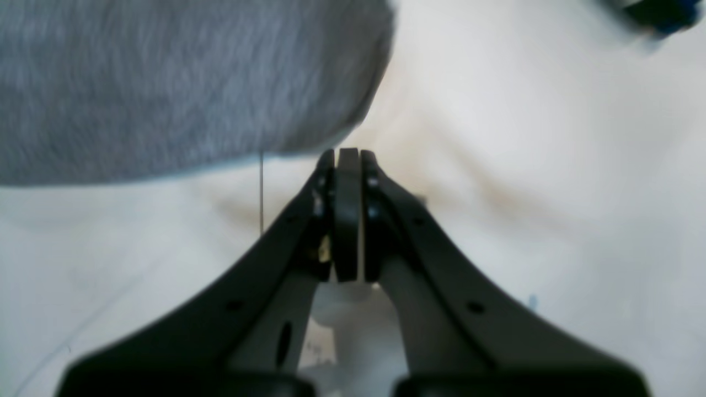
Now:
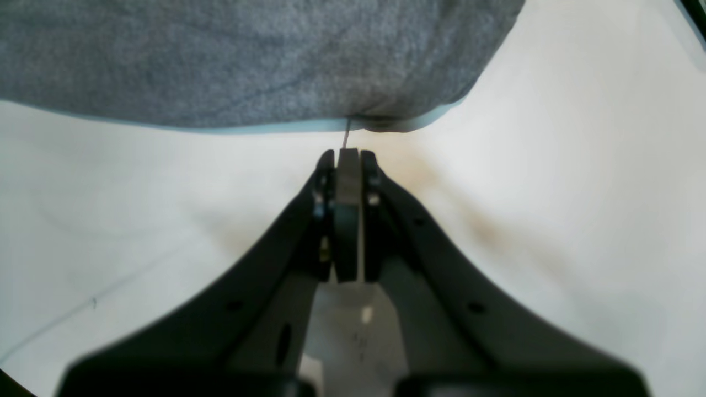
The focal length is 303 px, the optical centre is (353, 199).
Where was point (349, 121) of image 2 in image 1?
[263, 153]
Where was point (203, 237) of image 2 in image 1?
[151, 281]
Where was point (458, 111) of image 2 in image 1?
[365, 128]
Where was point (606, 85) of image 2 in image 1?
[505, 80]
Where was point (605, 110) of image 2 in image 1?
[507, 106]
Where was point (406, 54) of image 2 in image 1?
[292, 90]
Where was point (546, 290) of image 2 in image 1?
hidden
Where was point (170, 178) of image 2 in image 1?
[108, 231]
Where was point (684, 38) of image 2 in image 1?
[577, 20]
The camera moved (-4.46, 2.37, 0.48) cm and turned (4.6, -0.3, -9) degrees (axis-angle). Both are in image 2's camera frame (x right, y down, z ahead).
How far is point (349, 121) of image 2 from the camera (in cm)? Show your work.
Match in image 1: (263, 153)
Lens distortion: small
Without the rotation = (263, 153) rotated by (-4.6, 0.3, 9) degrees = (272, 164)
Shift in x = 272 − 349 = -77 px
Pixels from centre = 272 − 353 = -81 px
Depth = (focal length × move right − pixels from centre × move ahead) ÷ shift = (303 × (-4.46) − (-81) × 0.48) ÷ (-77) = (-1351.38 − (-38.88)) ÷ (-77) = -1312.5 ÷ (-77) = 17.0 cm
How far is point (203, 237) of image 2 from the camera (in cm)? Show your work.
Match in image 1: (151, 281)
Lens distortion: small
Without the rotation = (151, 281) rotated by (-4.6, 0.3, 9) degrees = (137, 274)
Shift in x = 137 − 203 = -66 px
Pixels from centre = 137 − 353 = -216 px
Depth = (focal length × move right − pixels from centre × move ahead) ÷ shift = (303 × (-4.46) − (-216) × 0.48) ÷ (-66) = (-1351.38 − (-103.68)) ÷ (-66) = -1247.7 ÷ (-66) = 18.9 cm
